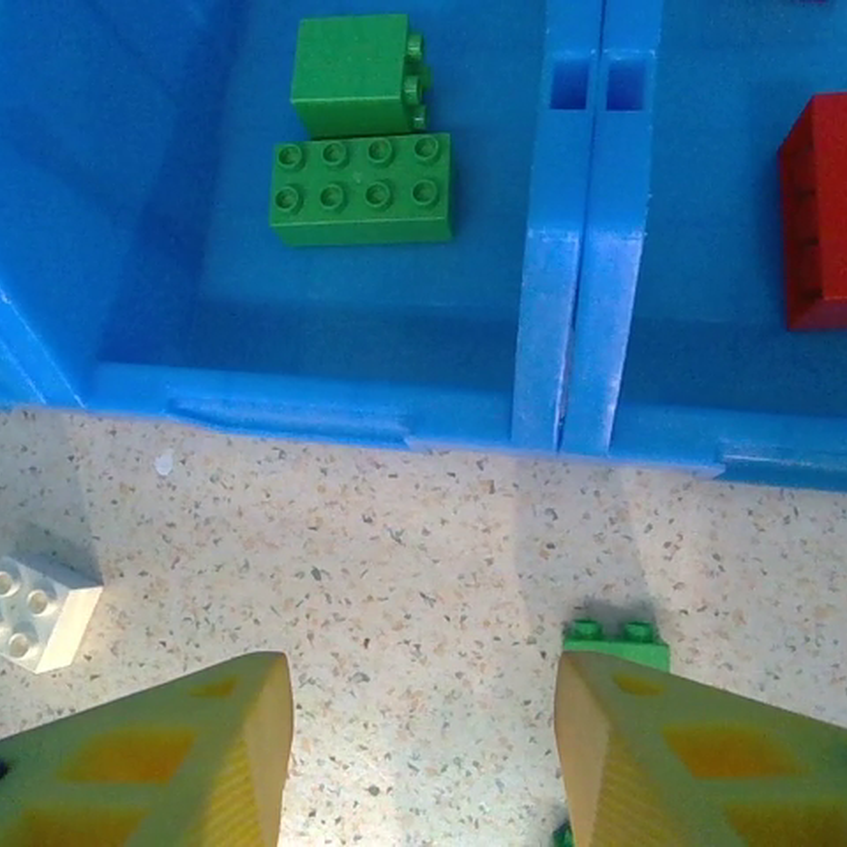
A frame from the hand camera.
If the green lego at <639, 644> is pushed straight away from the green brick at <380, 189>, which way does the green lego at <639, 644> slide in the image, right or left? right
A horizontal scan of the image sees the green brick at <380, 189> before the green lego at <639, 644>. At which edge, left or right, does the scan finish? right
